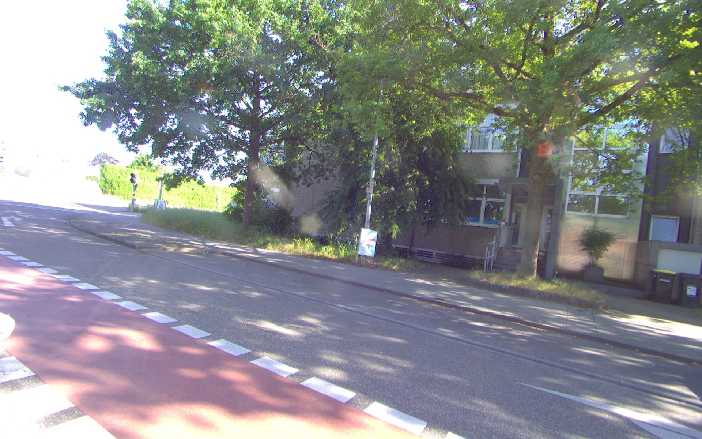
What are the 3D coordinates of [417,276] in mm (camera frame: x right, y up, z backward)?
(2030, -1415, -11231)

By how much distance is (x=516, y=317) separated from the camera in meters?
7.42

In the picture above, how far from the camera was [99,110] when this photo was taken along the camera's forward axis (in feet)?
44.0

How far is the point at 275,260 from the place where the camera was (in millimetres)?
11523

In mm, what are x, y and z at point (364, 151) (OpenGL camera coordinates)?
(460, 2830, -13576)

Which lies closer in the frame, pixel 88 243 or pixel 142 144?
pixel 88 243

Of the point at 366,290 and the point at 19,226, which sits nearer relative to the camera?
the point at 366,290

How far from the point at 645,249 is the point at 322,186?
17340 mm

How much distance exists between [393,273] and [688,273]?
32.6 ft

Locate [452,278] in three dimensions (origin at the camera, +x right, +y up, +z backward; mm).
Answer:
(3317, -1566, -12037)

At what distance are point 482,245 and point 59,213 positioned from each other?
24288mm

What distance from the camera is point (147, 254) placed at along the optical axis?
34.7ft

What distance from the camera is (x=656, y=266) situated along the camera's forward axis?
12438 millimetres

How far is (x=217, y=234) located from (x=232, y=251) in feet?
14.1

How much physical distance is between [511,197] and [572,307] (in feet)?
33.6

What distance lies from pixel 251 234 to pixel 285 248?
9.45ft

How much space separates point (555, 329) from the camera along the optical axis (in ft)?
22.7

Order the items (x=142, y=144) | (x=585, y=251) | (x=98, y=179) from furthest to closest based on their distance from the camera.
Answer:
(x=98, y=179) → (x=142, y=144) → (x=585, y=251)

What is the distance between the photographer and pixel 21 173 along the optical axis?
57.7 meters

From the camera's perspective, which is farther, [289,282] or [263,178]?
[263,178]

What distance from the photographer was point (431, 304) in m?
8.13

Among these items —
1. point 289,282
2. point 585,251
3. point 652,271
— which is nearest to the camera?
point 289,282

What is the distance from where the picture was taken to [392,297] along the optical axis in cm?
838
